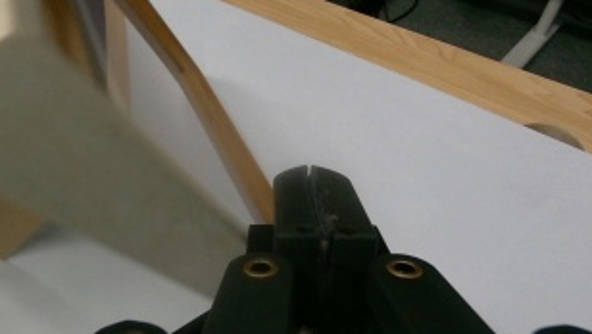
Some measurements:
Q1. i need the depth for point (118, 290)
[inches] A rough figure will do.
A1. 9

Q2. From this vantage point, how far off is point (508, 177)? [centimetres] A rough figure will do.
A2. 29

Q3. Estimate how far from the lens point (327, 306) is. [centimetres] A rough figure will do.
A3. 8

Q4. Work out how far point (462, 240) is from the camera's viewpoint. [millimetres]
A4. 250

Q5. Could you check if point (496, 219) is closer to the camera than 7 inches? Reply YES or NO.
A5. NO

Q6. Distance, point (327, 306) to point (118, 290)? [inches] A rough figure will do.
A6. 7

